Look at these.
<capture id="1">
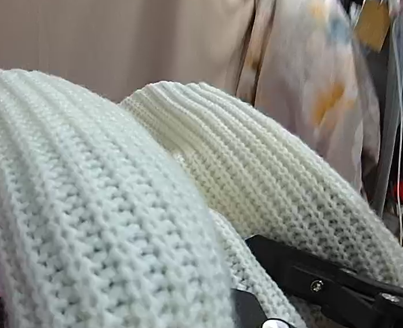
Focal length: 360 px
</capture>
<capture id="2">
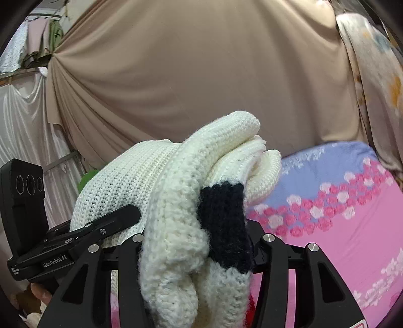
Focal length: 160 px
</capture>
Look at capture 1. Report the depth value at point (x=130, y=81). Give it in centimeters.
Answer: 62.3 cm
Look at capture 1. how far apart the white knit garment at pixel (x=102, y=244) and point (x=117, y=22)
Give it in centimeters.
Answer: 55.3 cm
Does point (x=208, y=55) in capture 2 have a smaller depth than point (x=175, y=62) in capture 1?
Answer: Yep
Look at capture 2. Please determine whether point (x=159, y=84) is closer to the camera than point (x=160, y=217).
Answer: Nope
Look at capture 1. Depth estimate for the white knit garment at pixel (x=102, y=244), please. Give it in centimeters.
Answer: 7.4 cm
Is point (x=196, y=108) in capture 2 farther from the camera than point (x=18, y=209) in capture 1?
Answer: Yep
